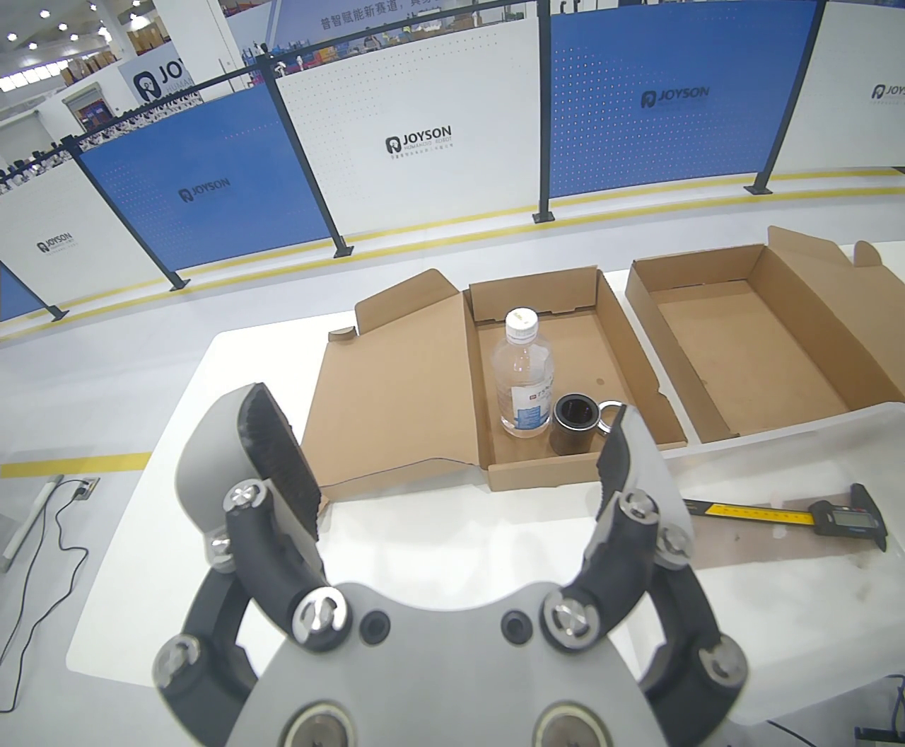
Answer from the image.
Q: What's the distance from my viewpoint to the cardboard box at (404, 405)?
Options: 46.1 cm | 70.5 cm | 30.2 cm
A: 46.1 cm
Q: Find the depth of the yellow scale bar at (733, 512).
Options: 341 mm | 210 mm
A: 341 mm
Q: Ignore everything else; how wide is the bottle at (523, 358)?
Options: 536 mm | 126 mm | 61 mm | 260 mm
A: 61 mm
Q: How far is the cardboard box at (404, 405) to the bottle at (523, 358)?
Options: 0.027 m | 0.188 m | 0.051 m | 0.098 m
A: 0.188 m
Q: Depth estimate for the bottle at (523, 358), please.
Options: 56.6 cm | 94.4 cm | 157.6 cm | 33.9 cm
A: 33.9 cm
